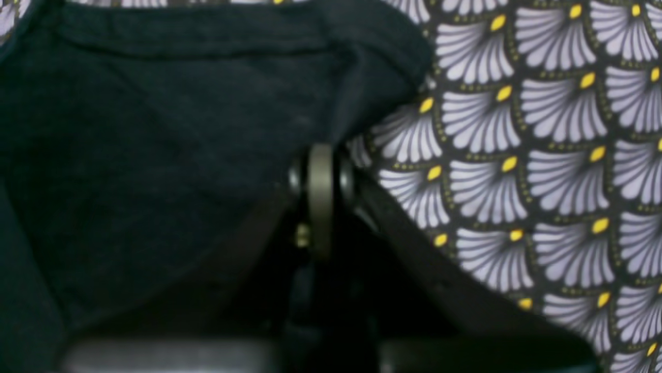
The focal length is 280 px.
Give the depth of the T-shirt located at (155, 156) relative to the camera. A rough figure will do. 13 cm
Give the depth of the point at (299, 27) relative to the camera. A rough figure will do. 12 cm
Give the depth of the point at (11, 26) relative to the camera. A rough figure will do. 13 cm
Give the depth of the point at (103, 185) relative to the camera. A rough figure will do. 13 cm
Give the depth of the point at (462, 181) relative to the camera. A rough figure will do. 11 cm
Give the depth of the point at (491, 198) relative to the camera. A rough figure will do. 11 cm
